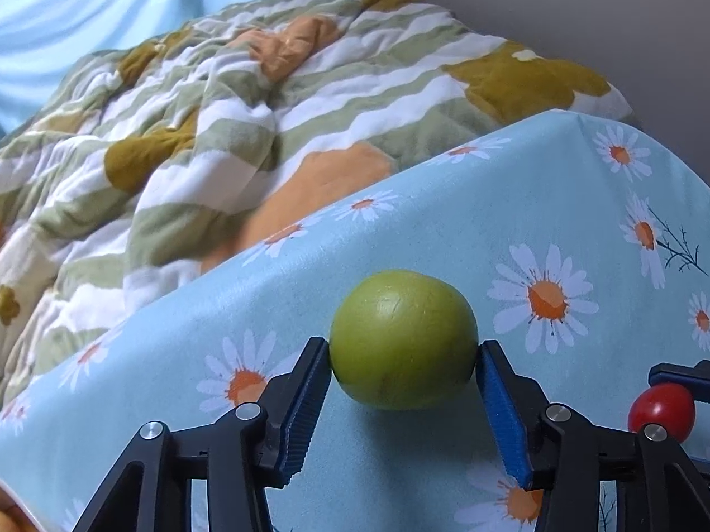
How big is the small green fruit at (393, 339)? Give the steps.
Physical span: about 4.8 cm
Endpoints: (329, 339), (477, 339)
Span in pixels = 477 - 329 = 148 px
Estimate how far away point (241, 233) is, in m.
0.355
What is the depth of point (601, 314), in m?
0.160
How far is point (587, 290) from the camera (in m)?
0.166
